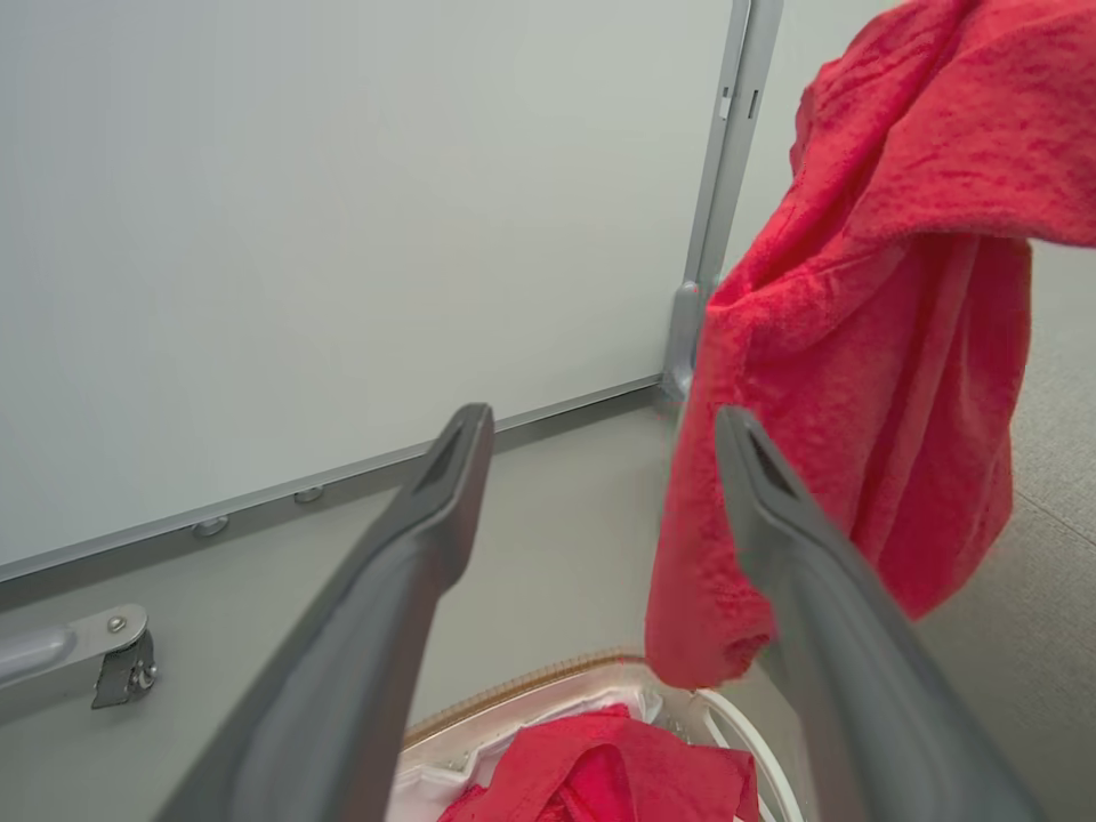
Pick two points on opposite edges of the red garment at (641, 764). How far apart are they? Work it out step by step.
Physical size ≈ 17.7 cm
Edge pixels: (498, 764), (752, 764)
Apparent size = 752 − 498 = 254 px
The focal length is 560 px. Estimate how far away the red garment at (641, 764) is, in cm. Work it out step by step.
Depth = focal length × physical size ÷ apparent size = 560 × 17.7 ÷ 254 = 39.0 cm
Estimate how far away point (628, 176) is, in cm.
68.7
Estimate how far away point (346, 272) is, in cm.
56.0
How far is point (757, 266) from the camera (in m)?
0.167
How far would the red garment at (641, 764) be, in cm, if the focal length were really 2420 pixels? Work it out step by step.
Depth = focal length × physical size ÷ apparent size = 2420 × 17.7 ÷ 254 = 168.6 cm
